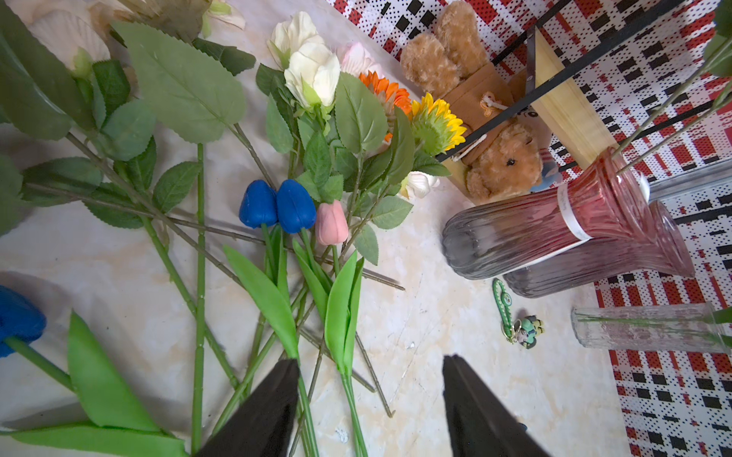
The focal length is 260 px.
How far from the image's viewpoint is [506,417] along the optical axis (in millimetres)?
65

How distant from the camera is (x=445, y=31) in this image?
405 millimetres

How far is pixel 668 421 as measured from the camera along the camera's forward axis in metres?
0.554

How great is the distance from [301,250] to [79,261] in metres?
0.157

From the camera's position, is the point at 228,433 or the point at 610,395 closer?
the point at 228,433

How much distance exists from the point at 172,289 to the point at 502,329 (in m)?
0.452

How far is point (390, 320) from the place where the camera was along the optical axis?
31.6 centimetres

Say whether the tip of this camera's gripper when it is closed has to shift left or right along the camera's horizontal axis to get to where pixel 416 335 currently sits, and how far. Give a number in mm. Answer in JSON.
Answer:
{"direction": "right", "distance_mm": 59}

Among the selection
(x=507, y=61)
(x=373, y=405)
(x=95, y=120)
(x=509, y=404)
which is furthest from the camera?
(x=507, y=61)

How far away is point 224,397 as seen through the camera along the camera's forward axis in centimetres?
20.9

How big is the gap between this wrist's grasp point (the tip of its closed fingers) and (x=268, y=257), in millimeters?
170

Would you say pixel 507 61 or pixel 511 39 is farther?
pixel 507 61

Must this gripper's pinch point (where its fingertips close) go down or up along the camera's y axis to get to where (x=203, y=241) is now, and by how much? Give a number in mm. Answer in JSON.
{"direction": "up", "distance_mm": 37}

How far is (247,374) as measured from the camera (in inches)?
8.29

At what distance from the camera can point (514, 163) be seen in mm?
417

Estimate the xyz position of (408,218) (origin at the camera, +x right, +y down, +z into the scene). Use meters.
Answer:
(0.057, -0.011, 0.382)

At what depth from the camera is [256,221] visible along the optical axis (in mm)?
230

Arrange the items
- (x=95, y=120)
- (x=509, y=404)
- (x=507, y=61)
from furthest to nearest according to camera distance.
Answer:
(x=507, y=61) → (x=509, y=404) → (x=95, y=120)

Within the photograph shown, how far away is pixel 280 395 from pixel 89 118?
0.810 ft

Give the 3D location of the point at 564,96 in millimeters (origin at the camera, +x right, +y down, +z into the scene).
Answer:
(291, -181, 384)

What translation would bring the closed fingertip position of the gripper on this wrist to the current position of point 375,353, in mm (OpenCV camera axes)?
(6, 86, 197)

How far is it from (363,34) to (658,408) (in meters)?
0.969

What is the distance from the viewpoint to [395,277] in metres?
0.339

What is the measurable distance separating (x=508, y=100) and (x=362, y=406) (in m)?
0.467

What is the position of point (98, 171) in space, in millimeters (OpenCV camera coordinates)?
(-212, -39, 200)

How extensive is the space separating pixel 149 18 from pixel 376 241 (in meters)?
0.291

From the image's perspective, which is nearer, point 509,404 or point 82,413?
point 82,413
